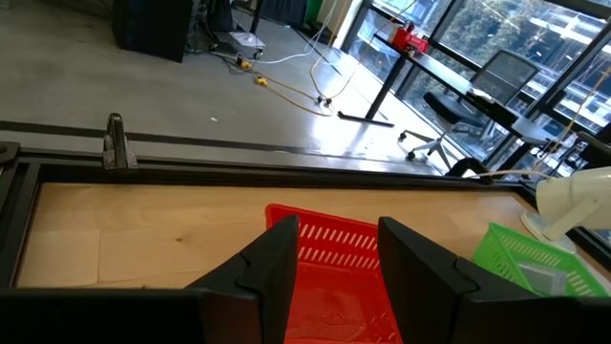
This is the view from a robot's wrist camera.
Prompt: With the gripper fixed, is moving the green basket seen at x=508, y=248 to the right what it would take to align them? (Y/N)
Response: N

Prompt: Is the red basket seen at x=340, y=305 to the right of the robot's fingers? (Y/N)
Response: Y

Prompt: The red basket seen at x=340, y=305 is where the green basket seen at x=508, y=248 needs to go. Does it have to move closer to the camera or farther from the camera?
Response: closer

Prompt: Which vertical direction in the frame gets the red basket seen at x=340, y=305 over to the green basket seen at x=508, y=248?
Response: up

